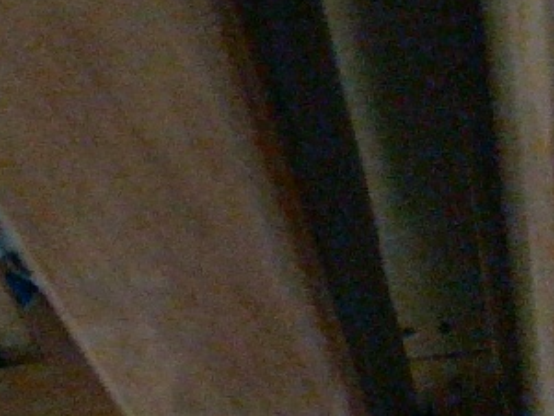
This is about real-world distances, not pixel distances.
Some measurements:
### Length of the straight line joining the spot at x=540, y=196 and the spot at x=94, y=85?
About 0.061 m.

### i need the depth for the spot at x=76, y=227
The depth is 0.113 m.

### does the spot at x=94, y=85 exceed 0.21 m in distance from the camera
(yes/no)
no

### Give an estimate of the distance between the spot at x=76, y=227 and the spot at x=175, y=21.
Approximately 0.037 m.

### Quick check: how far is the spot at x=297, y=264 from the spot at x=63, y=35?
Roughly 0.051 m.

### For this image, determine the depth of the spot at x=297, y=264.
I'd estimate 0.121 m.

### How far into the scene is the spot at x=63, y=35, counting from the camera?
Looks like 0.095 m.

